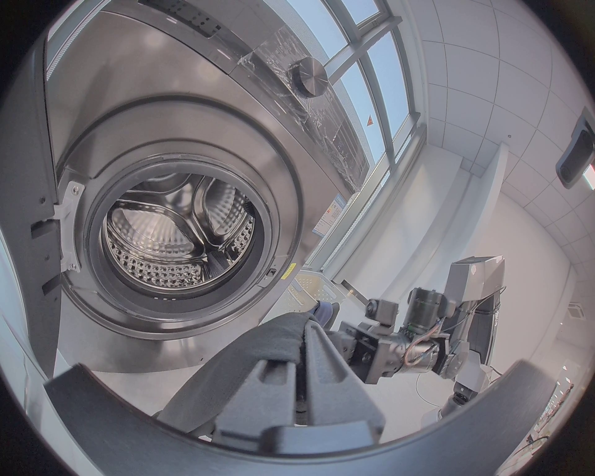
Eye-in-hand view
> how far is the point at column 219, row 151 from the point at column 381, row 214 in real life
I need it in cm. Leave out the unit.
238.7
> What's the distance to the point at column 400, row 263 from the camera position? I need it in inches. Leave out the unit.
81.7
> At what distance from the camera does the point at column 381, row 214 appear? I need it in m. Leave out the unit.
2.166
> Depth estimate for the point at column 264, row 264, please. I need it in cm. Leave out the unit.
35.6
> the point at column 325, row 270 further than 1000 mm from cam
Yes
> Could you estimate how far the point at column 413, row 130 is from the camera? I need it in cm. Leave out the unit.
179.8
